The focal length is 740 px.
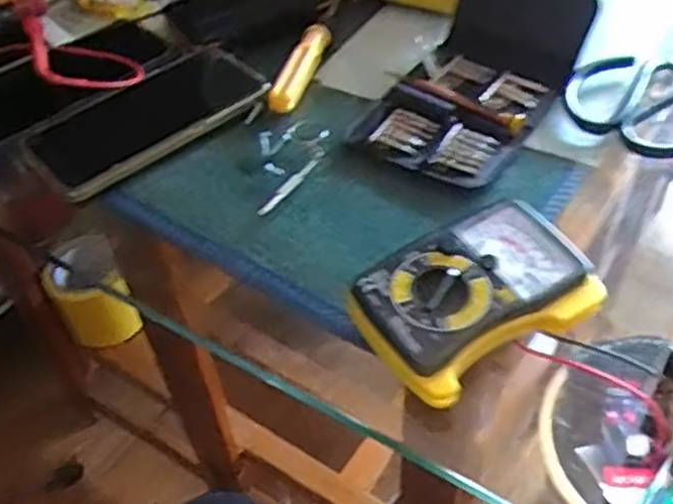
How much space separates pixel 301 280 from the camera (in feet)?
1.384

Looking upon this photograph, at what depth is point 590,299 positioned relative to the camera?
0.370 metres

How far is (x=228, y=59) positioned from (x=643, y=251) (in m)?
0.997

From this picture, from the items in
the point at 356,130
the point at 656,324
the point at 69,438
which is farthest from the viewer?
the point at 656,324

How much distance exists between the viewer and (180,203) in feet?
1.540

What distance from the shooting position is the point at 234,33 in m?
0.560

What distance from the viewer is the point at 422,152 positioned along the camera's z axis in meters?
0.477

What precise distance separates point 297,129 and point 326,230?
0.285 ft

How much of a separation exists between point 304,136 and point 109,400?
0.740 metres

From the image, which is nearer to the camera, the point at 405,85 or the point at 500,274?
the point at 500,274

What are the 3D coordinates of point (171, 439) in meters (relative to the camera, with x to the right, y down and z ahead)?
(-0.245, 0.279, 1.104)

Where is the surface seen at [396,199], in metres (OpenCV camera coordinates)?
(0.037, -0.033, 0.461)

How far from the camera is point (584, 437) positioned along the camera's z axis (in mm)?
865

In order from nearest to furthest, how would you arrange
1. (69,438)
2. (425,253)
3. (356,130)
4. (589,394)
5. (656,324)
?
(425,253) → (356,130) → (589,394) → (69,438) → (656,324)

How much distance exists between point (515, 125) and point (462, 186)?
0.064 meters

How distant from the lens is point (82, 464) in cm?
111.4

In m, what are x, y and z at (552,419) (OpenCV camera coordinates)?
(0.264, 0.205, 0.896)

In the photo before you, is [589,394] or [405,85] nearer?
[405,85]

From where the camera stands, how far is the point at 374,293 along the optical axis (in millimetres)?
369

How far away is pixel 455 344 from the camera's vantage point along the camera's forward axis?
351mm

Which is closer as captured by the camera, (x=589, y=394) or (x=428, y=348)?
(x=428, y=348)

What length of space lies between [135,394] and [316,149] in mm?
715

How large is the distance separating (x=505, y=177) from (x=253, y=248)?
164 mm
